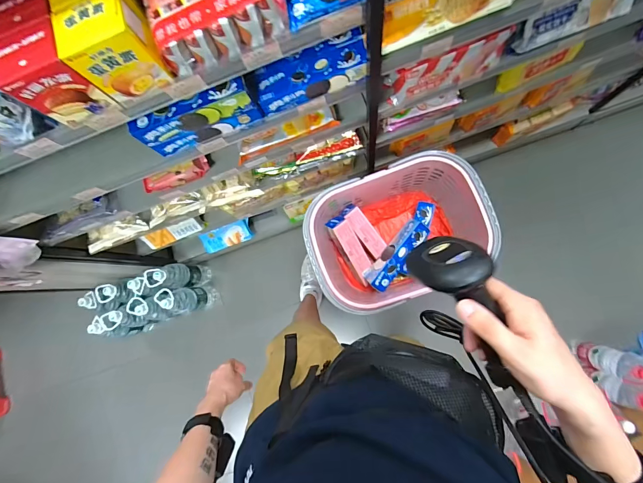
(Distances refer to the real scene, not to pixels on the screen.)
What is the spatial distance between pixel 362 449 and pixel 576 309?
1.848 m

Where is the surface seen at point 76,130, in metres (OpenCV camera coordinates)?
(-0.362, -0.164, 0.488)

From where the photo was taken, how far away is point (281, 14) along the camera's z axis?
1.397 ft

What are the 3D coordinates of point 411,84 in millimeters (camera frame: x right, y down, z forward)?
(191, -332, 699)

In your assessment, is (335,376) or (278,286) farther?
(278,286)

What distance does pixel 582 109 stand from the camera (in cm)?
127.3

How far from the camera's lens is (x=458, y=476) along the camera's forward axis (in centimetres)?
28.2

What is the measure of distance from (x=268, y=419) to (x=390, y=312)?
94.0 cm

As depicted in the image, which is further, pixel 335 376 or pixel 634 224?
pixel 634 224

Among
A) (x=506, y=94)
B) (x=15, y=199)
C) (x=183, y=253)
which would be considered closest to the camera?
(x=15, y=199)

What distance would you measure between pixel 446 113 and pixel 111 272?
4.314 feet

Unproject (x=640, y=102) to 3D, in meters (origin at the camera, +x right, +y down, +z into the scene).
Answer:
(1.240, -0.540, 1.286)

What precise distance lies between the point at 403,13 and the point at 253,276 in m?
1.228

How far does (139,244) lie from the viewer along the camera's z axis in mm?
1177

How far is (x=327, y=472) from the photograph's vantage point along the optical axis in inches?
12.30

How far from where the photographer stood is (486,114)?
997 millimetres

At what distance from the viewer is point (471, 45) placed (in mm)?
645

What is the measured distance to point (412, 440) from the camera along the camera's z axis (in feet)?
1.065

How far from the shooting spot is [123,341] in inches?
67.45

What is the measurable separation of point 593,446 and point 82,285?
1471 mm

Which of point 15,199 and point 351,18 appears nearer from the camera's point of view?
point 351,18

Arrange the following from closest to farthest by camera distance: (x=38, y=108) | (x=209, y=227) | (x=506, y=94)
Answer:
(x=38, y=108) < (x=506, y=94) < (x=209, y=227)

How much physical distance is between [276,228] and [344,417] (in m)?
1.108
